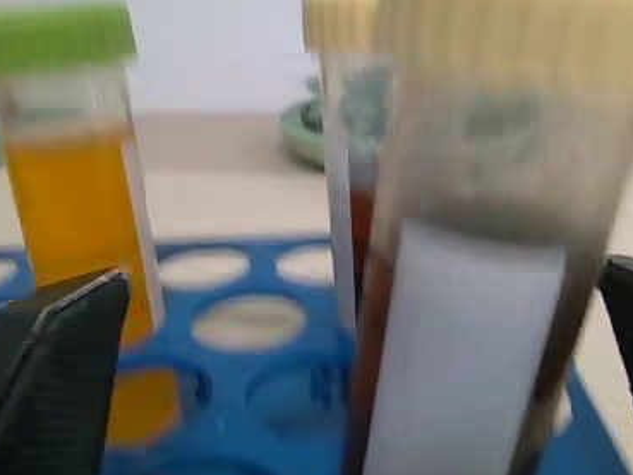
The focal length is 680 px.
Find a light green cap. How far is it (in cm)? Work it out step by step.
Location: (33, 38)
Endpoints: (43, 4), (47, 71)
Size in the image = sqrt((47 - 43)^2 + (71 - 4)^2) = 67 px
Actual size: about 1.3 cm
Depth = focal length * actual size / size in the image = 680 * 1.3 / 67 = 13.2 cm
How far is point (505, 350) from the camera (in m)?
0.083
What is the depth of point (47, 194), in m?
0.142
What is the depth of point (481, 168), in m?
0.076
